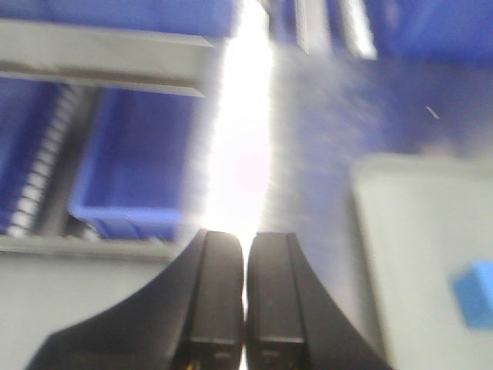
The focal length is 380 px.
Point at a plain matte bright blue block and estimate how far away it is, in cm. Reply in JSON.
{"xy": [473, 287], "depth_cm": 25.5}
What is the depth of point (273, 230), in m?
0.301
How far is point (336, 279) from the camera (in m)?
0.281
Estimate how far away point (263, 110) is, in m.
0.392
